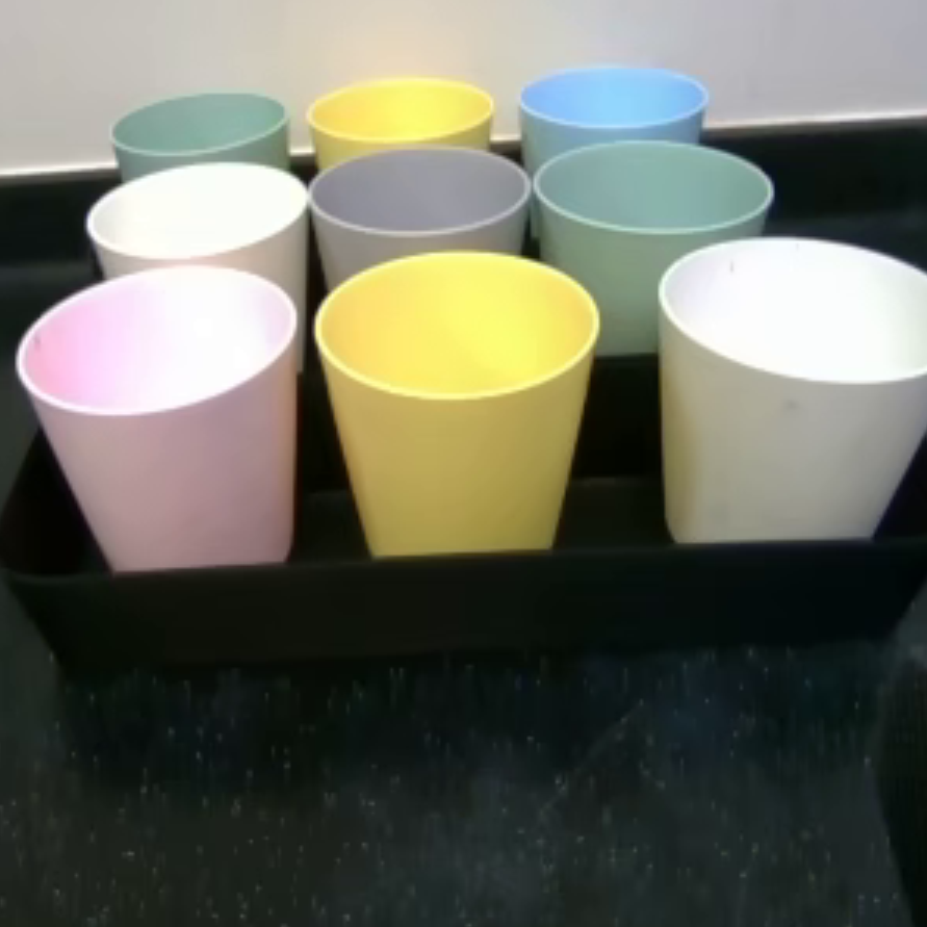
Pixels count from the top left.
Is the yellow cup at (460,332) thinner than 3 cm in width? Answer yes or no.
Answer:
no
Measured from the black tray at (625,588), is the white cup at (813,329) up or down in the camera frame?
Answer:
up
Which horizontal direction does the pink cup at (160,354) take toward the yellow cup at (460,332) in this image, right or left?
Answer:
right
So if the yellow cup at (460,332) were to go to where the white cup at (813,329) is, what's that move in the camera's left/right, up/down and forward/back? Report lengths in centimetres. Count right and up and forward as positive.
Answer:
(9.9, 0.0, -1.3)
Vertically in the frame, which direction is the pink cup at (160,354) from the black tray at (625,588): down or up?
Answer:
up
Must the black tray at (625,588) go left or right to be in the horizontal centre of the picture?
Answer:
left
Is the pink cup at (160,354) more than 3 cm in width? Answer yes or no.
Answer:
yes
